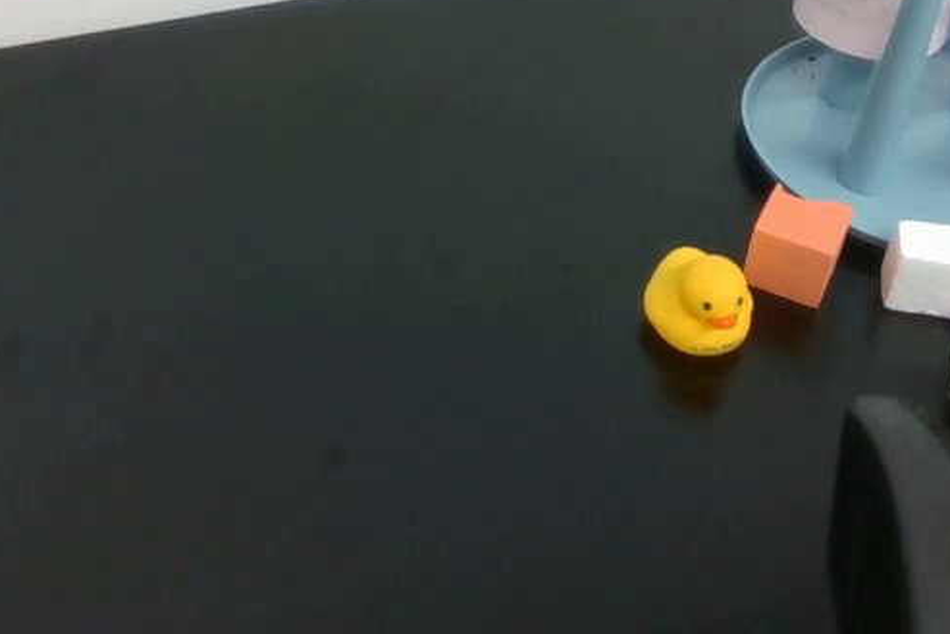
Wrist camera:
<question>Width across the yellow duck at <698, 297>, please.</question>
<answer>4.7 cm</answer>
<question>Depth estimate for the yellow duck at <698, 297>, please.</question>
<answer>50.9 cm</answer>
